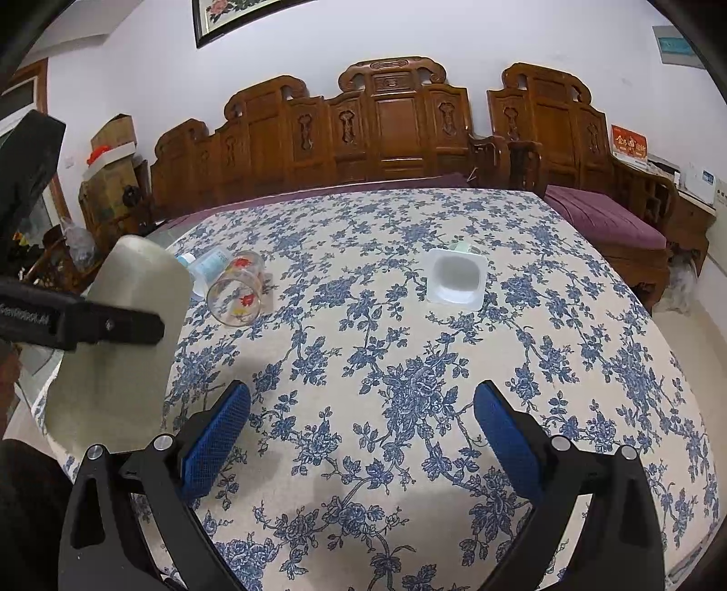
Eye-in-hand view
Say which is more distant from the camera: pixel (315, 70) or pixel (476, 470).
That's pixel (315, 70).
Tell me the depth offset from pixel (434, 232) to pixel (254, 88).
25.9 inches more distance.
how far away is pixel (262, 528) from the camera in this shot
Approximately 5.3 inches.
what depth is pixel (170, 352) at
Estimated at 5.3 inches.
